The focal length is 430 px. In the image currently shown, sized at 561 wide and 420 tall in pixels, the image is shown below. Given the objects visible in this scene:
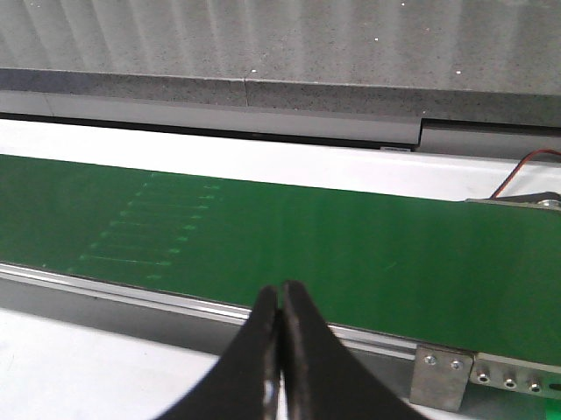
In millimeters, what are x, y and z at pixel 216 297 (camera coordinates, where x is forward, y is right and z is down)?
(321, -45, 73)

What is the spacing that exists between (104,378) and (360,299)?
21.6cm

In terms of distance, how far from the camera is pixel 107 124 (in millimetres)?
700

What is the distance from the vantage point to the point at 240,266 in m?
0.342

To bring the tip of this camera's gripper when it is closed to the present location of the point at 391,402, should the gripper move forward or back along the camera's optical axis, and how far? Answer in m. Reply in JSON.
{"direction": "back", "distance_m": 0.053}

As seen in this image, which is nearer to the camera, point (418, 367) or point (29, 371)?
point (418, 367)

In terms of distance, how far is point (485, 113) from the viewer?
0.496 m

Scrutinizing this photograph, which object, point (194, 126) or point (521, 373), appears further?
point (194, 126)

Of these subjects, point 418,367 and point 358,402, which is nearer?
point 358,402

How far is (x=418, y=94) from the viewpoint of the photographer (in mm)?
505

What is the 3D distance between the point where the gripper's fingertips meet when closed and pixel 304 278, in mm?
213

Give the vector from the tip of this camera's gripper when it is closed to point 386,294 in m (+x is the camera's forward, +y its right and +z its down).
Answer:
(0.192, 0.074, 0.036)

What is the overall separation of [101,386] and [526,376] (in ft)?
0.999

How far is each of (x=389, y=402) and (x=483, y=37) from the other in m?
0.667

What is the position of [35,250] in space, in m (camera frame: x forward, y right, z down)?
(0.380, -0.211, 0.044)

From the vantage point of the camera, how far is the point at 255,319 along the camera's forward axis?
0.092 metres

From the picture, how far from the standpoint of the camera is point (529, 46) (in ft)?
1.874

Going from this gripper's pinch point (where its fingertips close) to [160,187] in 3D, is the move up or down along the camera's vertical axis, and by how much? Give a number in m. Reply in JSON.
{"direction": "up", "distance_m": 0.044}

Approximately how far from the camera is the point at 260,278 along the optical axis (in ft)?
1.085

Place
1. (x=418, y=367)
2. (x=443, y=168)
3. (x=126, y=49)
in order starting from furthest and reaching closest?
(x=126, y=49) > (x=443, y=168) > (x=418, y=367)

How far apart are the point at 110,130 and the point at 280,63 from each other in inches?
11.39

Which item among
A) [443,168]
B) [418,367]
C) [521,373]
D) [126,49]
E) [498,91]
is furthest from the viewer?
[126,49]

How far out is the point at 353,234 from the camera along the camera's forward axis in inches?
14.12

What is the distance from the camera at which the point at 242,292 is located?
12.67 inches

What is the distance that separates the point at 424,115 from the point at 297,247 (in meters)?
0.269

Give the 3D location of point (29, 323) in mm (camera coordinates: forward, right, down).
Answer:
(398, -227, 113)

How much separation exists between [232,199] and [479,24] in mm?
503
